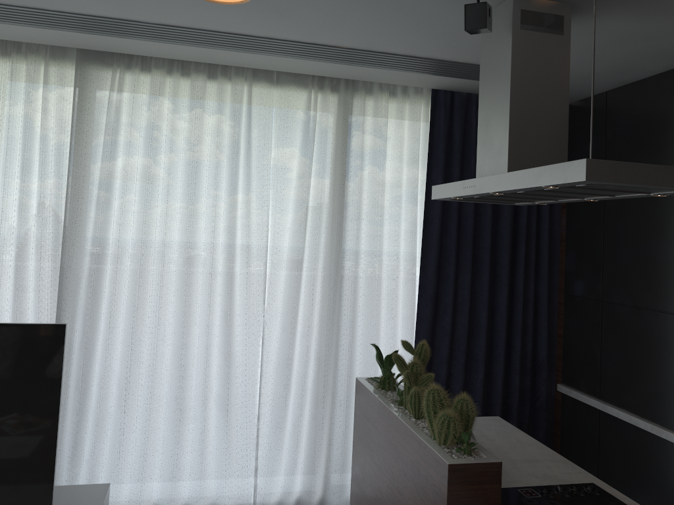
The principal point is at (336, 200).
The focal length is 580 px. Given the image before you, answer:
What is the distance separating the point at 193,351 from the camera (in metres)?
3.28

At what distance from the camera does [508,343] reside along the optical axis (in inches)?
146

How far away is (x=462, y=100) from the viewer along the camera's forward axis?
3634 millimetres

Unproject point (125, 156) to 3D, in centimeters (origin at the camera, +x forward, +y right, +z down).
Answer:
(321, -117, -24)

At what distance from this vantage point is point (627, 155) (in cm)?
322

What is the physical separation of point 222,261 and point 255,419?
92 centimetres

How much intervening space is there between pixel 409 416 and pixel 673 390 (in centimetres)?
151

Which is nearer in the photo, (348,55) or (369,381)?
(369,381)

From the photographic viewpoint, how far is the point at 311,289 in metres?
3.42

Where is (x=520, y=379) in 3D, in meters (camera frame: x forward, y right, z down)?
(3.68, 1.16, 1.13)

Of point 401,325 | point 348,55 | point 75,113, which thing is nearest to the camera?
point 348,55

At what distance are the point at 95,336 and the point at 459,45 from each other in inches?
95.7

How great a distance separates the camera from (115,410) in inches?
125

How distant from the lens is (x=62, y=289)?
10.2 feet

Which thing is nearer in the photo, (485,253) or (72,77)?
(72,77)

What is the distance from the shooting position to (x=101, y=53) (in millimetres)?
3222

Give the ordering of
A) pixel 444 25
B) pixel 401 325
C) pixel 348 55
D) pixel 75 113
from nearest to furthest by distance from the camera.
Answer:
1. pixel 444 25
2. pixel 348 55
3. pixel 75 113
4. pixel 401 325

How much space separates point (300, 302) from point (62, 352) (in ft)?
5.55

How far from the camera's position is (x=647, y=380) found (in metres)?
2.98

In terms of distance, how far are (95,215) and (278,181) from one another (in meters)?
1.01

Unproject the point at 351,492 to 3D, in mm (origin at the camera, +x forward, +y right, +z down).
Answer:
(2670, 68, 1340)

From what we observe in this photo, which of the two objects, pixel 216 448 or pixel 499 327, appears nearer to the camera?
pixel 216 448

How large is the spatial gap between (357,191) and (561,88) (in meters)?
1.55
